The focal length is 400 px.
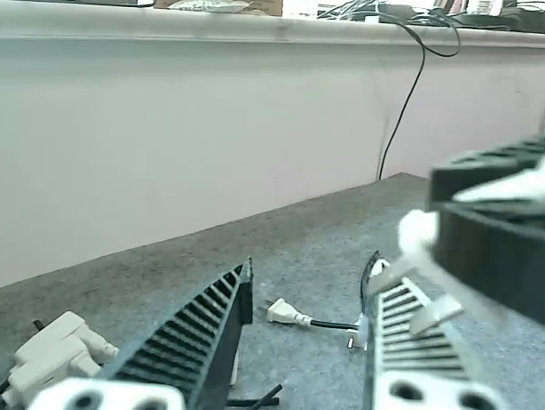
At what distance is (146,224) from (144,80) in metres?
0.18

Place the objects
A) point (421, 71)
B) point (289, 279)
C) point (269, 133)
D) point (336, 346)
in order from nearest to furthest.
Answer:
point (336, 346)
point (289, 279)
point (269, 133)
point (421, 71)

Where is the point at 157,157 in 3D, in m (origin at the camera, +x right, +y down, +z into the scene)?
(-0.146, -0.060, 0.512)

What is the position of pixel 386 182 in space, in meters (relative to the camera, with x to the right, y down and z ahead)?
(0.254, -0.049, 0.889)

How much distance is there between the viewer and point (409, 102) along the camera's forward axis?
0.76 m

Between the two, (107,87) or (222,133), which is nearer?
(107,87)

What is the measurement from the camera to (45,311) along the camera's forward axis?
1.475 ft

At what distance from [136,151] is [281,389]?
324mm

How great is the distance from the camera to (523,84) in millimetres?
966

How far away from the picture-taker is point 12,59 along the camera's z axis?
1.287 feet

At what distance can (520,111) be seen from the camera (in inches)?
39.65

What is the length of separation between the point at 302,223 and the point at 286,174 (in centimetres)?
9.0

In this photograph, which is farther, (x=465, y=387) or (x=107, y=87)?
(x=107, y=87)

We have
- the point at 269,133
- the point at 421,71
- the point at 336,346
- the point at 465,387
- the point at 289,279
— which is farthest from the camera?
the point at 421,71

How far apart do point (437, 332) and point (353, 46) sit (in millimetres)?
624

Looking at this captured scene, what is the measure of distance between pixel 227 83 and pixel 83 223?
0.25 m

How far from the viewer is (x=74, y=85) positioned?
0.43 metres

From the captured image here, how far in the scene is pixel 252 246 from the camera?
59.6 centimetres

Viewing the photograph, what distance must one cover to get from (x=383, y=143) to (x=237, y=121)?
1.073 ft

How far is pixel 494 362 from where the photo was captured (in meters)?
0.34

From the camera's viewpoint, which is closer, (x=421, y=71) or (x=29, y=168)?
(x=29, y=168)

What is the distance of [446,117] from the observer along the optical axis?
0.84 m

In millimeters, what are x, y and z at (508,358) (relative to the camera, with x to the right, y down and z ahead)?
(205, 134, 346)
